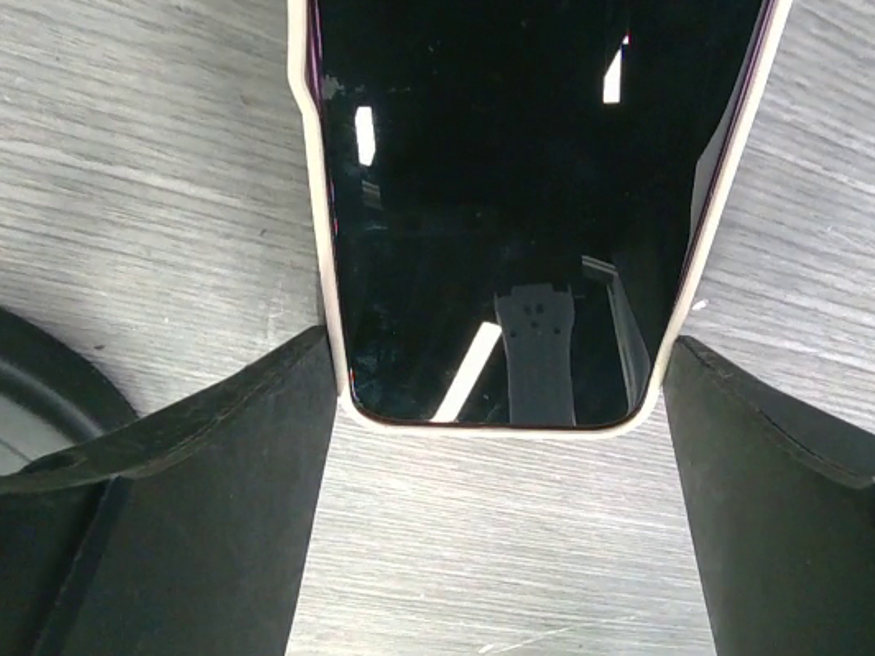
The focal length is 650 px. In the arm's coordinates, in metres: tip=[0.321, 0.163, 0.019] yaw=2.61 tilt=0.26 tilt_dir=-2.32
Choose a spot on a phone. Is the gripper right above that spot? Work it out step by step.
Phone: at (530, 58)
Going straight down, the gripper lands at: (500, 348)
Gap right in the picture ≈ 0.005 m
Gap up in the picture ≈ 0.068 m
Picture right, in the arm's axes = (cos(yaw), sin(yaw)) = (cos(2.61), sin(2.61)) = (-0.862, 0.507)
Picture up, in the arm's axes = (-sin(yaw), cos(yaw)) = (-0.507, -0.862)
Move = gap right * picture right + gap up * picture up = 0.005 * (-0.862, 0.507) + 0.068 * (-0.507, -0.862) = (-0.039, -0.056) m
Goal = tip + move = (0.321, 0.163) + (-0.039, -0.056) = (0.282, 0.107) m
Length of the move = sqrt((-0.039)^2 + (-0.056)^2) = 0.068 m
Lined up (within 0.02 m)? 0.068 >= 0.02, so no
